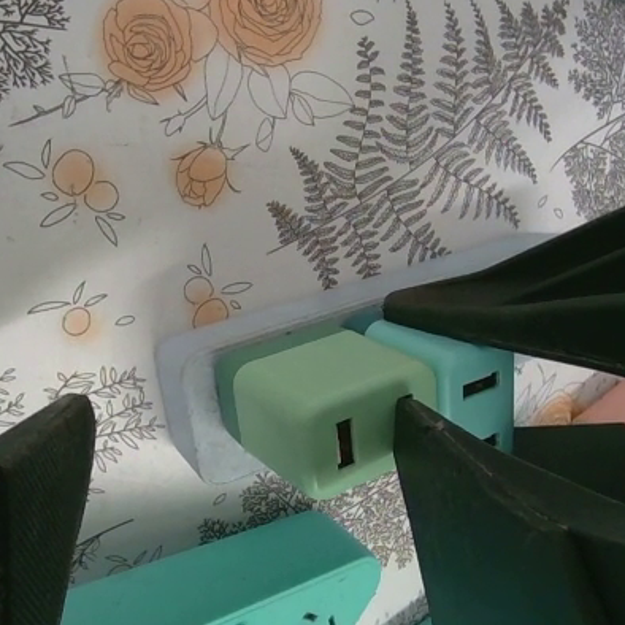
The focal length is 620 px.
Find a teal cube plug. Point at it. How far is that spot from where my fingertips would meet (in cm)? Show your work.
Where the fingertips would meet: pixel (240, 409), depth ≈ 14.9 cm
Teal cube plug: pixel (471, 373), depth ≈ 15.5 cm
Ahead = object depth - fingertip depth = 15.5 - 14.9 = 0.6 cm
Right of the fingertips ≈ 5.8 cm
Down from the fingertips ≈ -0.8 cm
Distance = √(ahead² + right² + down²) = √(0.6² + 5.8² + (-0.8)²) = 5.9 cm
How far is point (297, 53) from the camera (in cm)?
19.6
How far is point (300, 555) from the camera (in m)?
0.21
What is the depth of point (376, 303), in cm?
21.7
